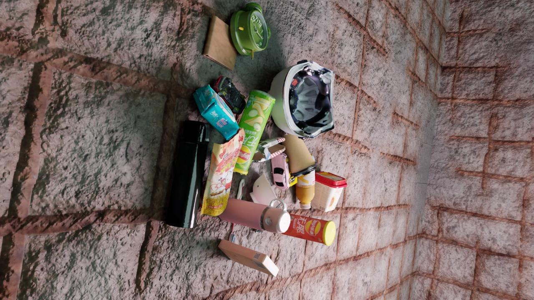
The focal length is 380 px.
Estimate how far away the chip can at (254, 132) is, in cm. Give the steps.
Edges: (265, 92), (234, 171)
Actual span across the view ~ 22.4 cm
Span in pixels = sqrt((265 - 234)**2 + (171 - 92)**2) = 85 px
Depth = focal length * actual span / span in pixels = 380 * 22.4 / 85 = 100.1 cm
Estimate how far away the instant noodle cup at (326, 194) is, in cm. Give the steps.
Edges: (333, 173), (321, 210)
Actual span across the view ~ 14.2 cm
Span in pixels = sqrt((333 - 321)**2 + (210 - 173)**2) = 39 px
Depth = focal length * actual span / span in pixels = 380 * 14.2 / 39 = 138.4 cm
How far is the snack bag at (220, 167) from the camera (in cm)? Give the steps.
Edges: (239, 128), (216, 216)
Actual span across the view ~ 21.5 cm
Span in pixels = sqrt((239 - 216)**2 + (216 - 128)**2) = 91 px
Depth = focal length * actual span / span in pixels = 380 * 21.5 / 91 = 89.8 cm
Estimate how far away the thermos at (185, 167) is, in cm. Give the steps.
Edges: (196, 120), (179, 227)
Actual span across the view ~ 24.7 cm
Span in pixels = sqrt((196 - 179)**2 + (227 - 120)**2) = 108 px
Depth = focal length * actual span / span in pixels = 380 * 24.7 / 108 = 86.9 cm
